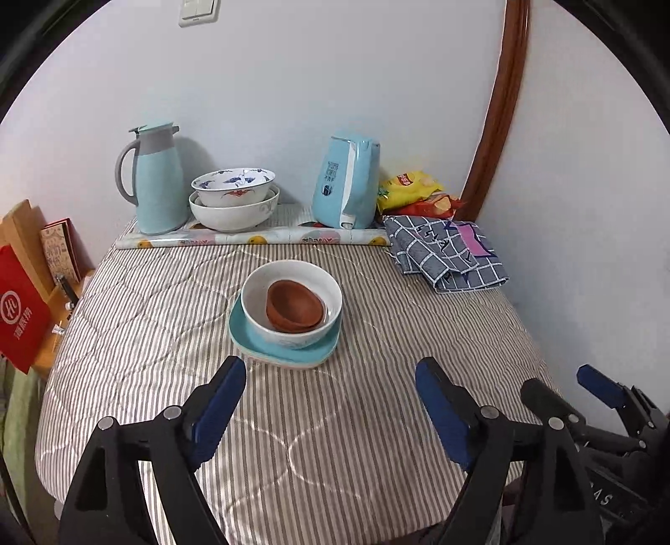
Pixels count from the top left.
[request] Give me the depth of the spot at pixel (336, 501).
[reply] 8.0 inches
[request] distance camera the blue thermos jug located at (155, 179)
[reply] 15.5 inches
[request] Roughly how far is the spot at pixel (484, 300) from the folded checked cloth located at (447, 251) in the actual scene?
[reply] 5.2 inches
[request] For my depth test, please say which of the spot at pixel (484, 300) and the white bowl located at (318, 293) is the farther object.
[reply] the spot at pixel (484, 300)
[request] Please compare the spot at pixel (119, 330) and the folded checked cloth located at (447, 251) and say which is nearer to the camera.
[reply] the spot at pixel (119, 330)
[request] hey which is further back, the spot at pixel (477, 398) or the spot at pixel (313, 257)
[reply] the spot at pixel (313, 257)
